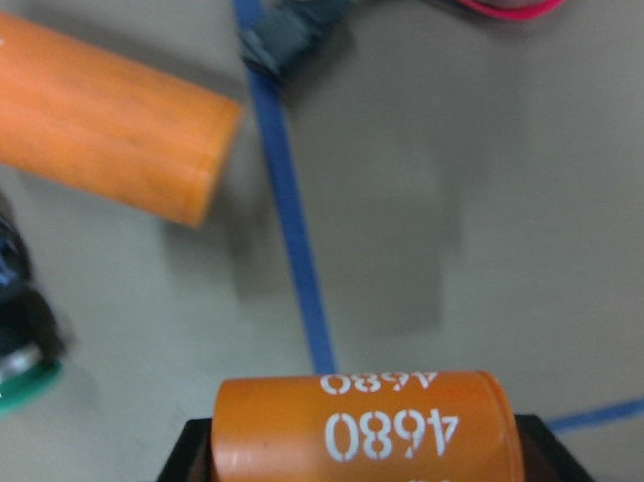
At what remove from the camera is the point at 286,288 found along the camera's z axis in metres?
0.228

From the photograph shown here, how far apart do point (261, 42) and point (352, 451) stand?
13.8 cm

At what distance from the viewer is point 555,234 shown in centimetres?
23.2

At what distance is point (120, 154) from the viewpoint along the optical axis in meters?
0.166

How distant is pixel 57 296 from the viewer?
8.67 inches

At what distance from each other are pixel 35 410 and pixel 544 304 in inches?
9.42

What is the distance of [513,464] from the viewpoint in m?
0.124

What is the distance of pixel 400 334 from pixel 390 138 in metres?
0.090

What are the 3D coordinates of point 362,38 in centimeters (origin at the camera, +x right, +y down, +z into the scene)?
(1.6, -7.9, 20.2)

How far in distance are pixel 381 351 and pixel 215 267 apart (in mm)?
86

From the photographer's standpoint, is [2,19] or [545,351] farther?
[545,351]

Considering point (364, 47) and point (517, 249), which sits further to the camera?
point (517, 249)

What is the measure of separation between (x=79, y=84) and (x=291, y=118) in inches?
3.12

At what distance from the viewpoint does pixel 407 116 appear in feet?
0.696

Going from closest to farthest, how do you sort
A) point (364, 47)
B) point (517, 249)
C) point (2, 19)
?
point (2, 19) < point (364, 47) < point (517, 249)

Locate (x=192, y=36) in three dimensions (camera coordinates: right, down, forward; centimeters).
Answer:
(-4.9, -7.8, 19.7)

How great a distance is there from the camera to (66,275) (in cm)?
21.8

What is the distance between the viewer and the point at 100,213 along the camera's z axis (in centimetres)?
21.2

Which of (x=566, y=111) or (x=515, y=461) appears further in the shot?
(x=566, y=111)

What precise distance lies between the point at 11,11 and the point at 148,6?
0.164ft

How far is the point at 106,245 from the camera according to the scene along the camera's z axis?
216 millimetres

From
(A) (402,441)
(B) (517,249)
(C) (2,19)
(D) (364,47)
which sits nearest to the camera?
(A) (402,441)

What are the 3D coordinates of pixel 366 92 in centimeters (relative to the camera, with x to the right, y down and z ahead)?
(1.8, -5.9, 20.8)
